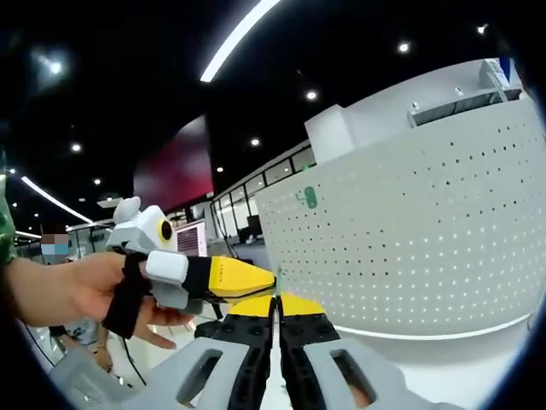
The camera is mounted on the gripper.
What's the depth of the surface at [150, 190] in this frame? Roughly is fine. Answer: 73cm
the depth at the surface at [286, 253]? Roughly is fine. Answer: 44cm
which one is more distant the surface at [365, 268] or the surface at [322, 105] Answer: the surface at [322, 105]
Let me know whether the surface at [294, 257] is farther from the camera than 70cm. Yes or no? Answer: no
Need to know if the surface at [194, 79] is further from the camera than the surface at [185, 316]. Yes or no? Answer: yes
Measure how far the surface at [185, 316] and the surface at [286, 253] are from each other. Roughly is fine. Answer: 31cm
